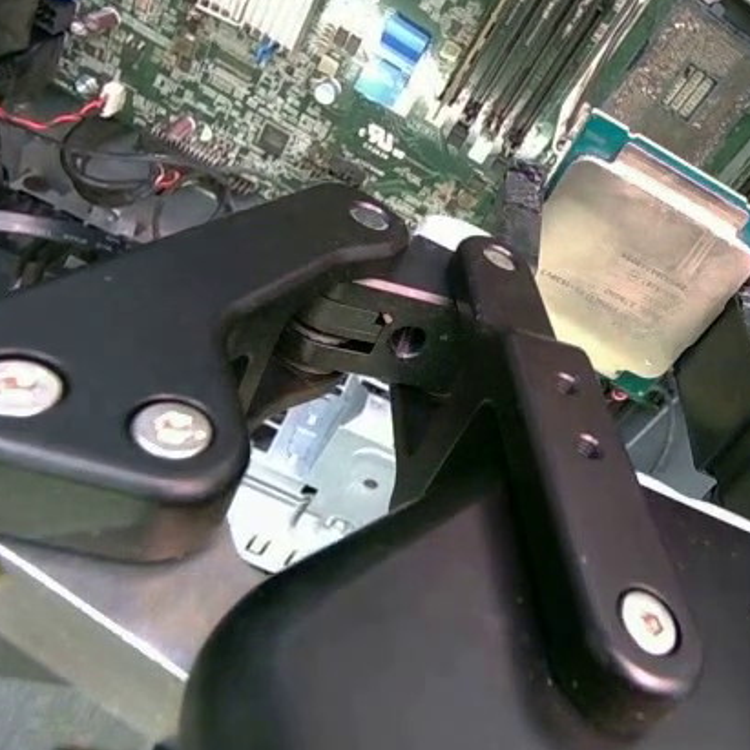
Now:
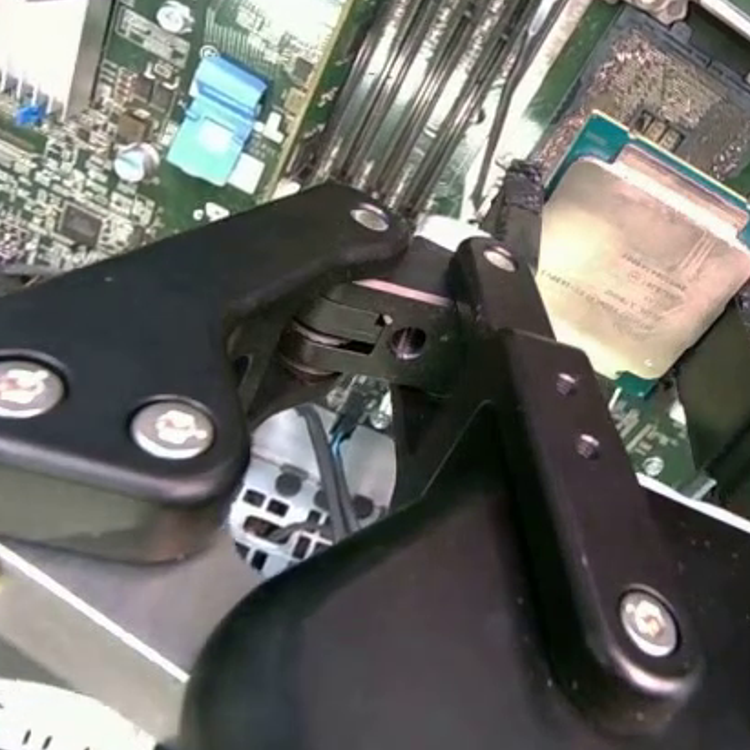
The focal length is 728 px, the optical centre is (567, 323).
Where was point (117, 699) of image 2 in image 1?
on the gripper
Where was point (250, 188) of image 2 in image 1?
[404, 113]
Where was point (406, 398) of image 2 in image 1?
on the gripper
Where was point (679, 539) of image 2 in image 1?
on the gripper
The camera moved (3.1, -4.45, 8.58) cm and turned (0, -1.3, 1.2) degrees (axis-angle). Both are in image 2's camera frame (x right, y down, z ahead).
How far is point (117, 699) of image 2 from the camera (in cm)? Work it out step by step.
Match in image 1: it moves with the camera, so can't triangulate
Estimated depth ≈ 6.0 cm
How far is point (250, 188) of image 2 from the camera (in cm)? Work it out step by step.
Match in image 1: (404, 113)
Lens distortion: small
Without the rotation = (404, 113) rotated by (0, 1.3, -1.2) degrees = (417, 117)
Shift in x = 417 − 250 = 167 px
Pixels from centre = 417 − 567 = -150 px
Depth = (focal length × move right − pixels from centre × move ahead) / shift = (728 × 3.1 − (-150) × 8.58) / 167 = (2256.8 − (-1287)) / 167 = 3543.8 / 167 = 21.2 cm
